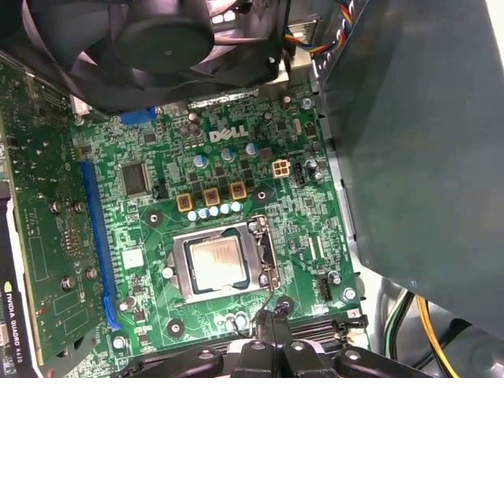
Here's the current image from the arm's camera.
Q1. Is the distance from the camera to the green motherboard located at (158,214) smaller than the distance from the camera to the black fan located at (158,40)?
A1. no

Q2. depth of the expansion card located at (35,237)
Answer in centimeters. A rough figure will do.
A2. 15

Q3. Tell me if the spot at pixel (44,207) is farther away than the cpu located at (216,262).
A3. no

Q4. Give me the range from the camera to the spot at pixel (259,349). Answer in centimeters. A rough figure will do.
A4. 10

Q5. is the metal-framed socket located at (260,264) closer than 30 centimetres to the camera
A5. yes

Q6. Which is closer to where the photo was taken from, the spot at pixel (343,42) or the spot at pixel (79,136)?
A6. spot at pixel (343,42)

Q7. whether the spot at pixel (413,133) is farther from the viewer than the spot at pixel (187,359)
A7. yes

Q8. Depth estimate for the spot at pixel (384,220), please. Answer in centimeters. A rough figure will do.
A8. 16

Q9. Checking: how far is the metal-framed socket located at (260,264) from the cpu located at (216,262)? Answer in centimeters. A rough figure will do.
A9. 3

